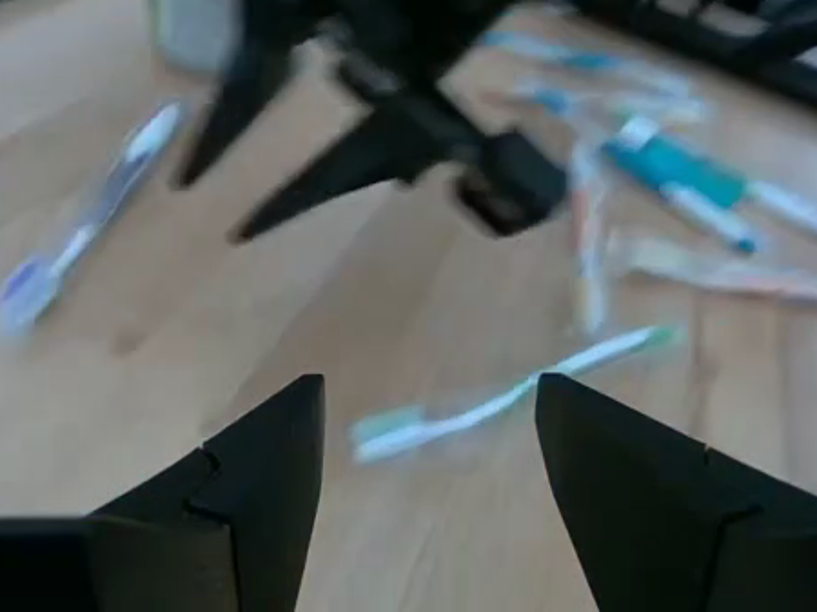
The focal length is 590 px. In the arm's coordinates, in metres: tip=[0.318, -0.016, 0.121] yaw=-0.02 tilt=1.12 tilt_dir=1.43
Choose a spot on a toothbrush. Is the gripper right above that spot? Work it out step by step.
Toothbrush: at (31, 287)
Where the gripper would land: (312, 598)
Error right in the image ≈ -0.131 m
Error up in the image ≈ 0.112 m
Image right, in the arm's axes = (cos(yaw), sin(yaw)) = (cos(-0.02), sin(-0.02)) = (1.000, -0.020)
Image up, in the arm's axes = (-sin(yaw), cos(yaw)) = (0.020, 1.000)
Move = error right * image right + error up * image up = -0.131 * (1.000, -0.020) + 0.112 * (0.020, 1.000) = (-0.129, 0.115) m
New position = tip + move = (0.318, -0.016) + (-0.129, 0.115) = (0.189, 0.099) m
Length of the move = sqrt((-0.129)^2 + 0.115^2) = 0.173 m
Lined up (within 0.02 m)? 0.173 >= 0.02, so no
